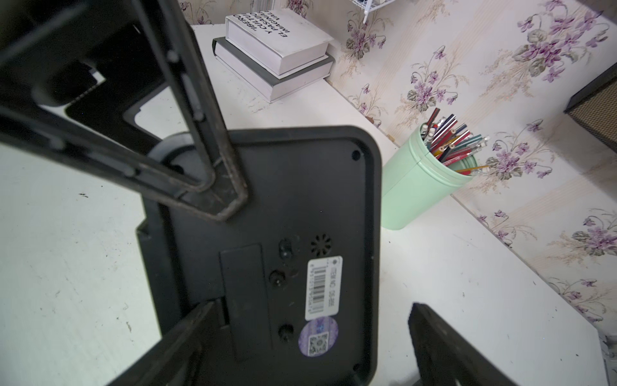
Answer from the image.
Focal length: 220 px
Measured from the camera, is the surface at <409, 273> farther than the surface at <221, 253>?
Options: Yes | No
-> Yes
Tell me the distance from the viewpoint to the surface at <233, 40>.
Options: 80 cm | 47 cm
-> 47 cm
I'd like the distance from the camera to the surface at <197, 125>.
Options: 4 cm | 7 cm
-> 7 cm
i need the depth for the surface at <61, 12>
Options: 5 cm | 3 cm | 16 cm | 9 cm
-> 5 cm
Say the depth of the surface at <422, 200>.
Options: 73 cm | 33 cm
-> 33 cm
